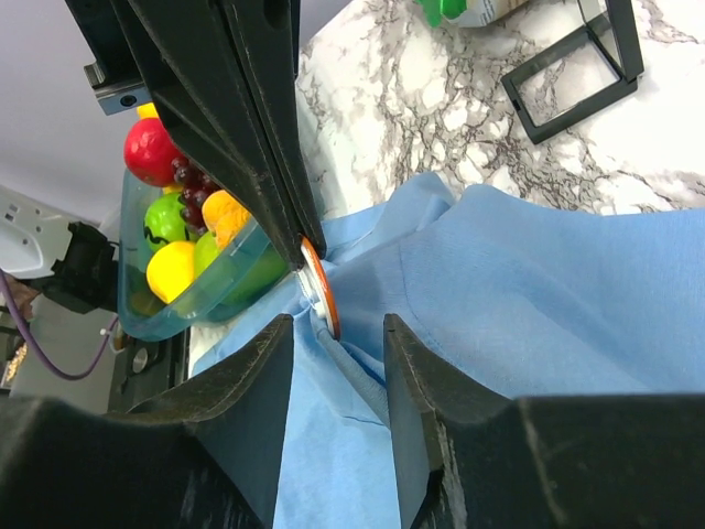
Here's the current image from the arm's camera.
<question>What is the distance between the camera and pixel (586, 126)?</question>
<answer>11.2 inches</answer>
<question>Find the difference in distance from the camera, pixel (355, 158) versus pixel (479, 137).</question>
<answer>3.4 inches</answer>
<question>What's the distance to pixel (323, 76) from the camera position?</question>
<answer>20.5 inches</answer>
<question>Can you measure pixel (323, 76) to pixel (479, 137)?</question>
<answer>10.3 inches</answer>
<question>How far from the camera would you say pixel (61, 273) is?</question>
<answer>17.7 inches</answer>
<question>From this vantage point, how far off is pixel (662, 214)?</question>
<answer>9.2 inches</answer>
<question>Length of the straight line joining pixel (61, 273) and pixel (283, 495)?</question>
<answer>13.1 inches</answer>
